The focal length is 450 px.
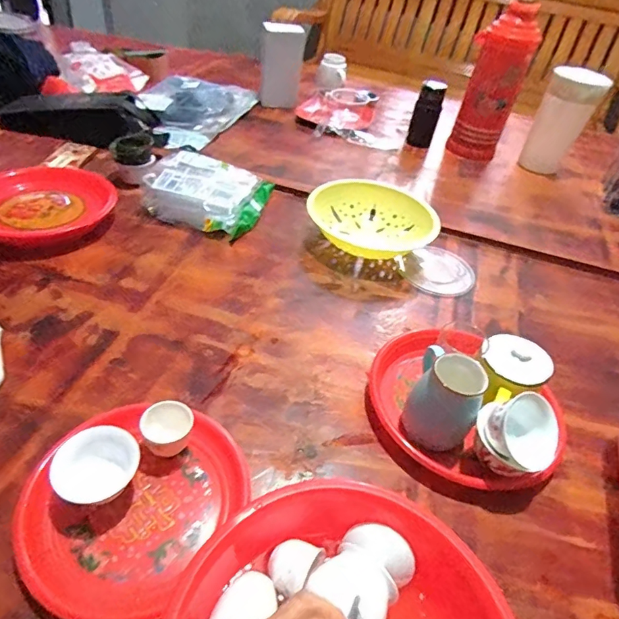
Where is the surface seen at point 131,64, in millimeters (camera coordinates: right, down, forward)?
(-521, -714, 1315)

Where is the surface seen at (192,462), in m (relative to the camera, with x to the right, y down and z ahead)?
(-0.137, 0.179, 0.520)

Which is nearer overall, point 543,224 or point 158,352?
point 158,352

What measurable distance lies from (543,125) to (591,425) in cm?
87.0

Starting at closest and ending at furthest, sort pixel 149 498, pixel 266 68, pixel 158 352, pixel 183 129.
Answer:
pixel 149 498, pixel 158 352, pixel 183 129, pixel 266 68

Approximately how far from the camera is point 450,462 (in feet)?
1.83

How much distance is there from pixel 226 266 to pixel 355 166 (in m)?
0.58

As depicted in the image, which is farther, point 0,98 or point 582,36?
point 582,36

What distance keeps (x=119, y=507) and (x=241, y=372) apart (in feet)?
0.75

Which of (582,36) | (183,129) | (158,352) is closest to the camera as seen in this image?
(158,352)

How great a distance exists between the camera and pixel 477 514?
52.6 centimetres

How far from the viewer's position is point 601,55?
7.525 feet

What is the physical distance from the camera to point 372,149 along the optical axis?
1252 millimetres

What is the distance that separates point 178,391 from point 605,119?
2.48 metres

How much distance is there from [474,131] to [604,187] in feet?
1.16

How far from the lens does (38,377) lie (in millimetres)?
586

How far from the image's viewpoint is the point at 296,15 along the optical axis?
7.407 ft

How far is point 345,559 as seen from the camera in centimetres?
41.1

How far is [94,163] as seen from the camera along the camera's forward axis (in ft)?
3.29

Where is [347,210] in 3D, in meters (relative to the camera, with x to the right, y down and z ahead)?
(0.078, -0.207, 0.962)

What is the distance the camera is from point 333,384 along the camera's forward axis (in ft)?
2.09

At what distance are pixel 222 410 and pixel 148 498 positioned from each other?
13.8 cm
